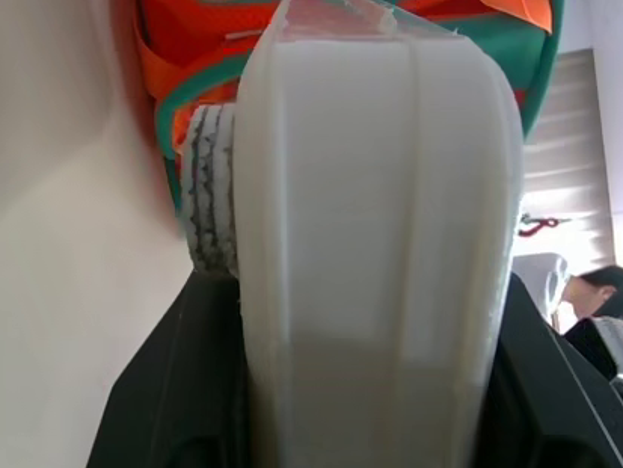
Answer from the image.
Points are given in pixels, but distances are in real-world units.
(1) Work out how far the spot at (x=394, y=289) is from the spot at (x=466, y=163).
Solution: 14mm
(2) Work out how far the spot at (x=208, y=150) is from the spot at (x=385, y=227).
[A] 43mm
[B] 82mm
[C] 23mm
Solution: [C]
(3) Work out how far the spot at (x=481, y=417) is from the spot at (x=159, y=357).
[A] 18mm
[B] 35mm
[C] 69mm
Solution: [B]
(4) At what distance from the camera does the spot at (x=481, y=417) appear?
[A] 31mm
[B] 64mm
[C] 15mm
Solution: [B]
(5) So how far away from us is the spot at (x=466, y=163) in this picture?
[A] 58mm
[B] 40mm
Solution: [A]
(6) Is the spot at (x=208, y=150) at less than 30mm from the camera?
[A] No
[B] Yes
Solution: [A]
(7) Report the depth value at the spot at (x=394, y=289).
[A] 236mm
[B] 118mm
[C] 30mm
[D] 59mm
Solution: [D]
